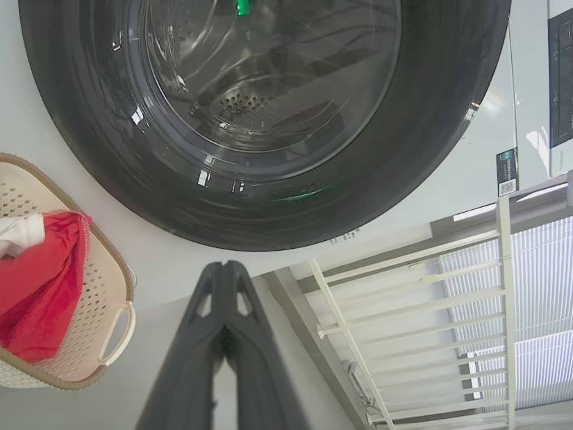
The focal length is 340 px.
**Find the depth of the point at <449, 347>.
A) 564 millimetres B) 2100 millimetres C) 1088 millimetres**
B)

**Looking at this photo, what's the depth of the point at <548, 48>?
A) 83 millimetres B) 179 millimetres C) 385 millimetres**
C)

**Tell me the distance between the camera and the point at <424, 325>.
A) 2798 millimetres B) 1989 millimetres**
B)

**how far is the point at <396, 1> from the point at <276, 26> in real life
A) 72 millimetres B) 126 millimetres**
B)

